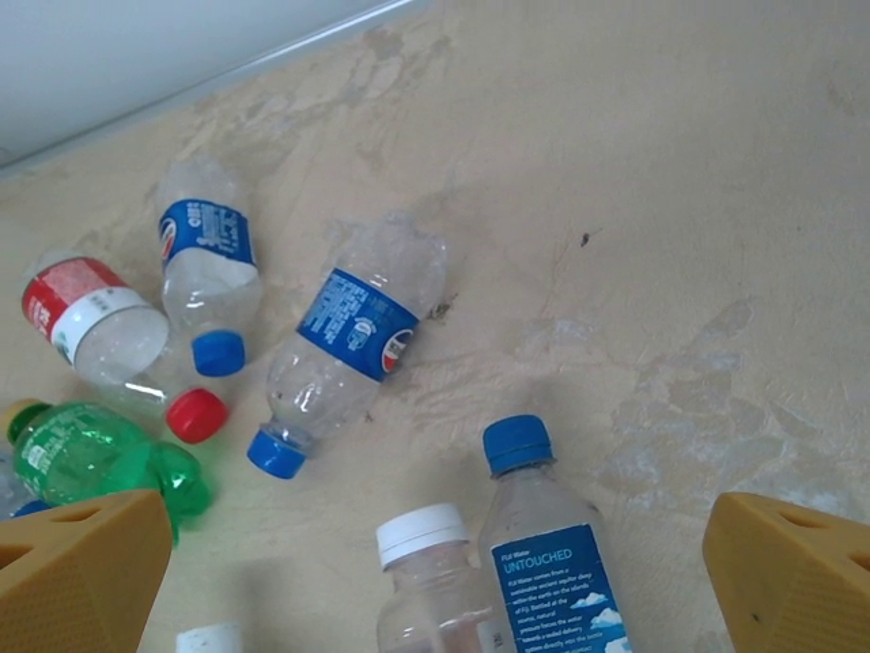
The true width of the blue cap at pixel 514,441 is 3.0 cm.
The z-distance from the camera to the green bottle at pixel 79,452 is 30.2 cm.
The depth of the blue cap at pixel 514,441 is 24.0 cm.
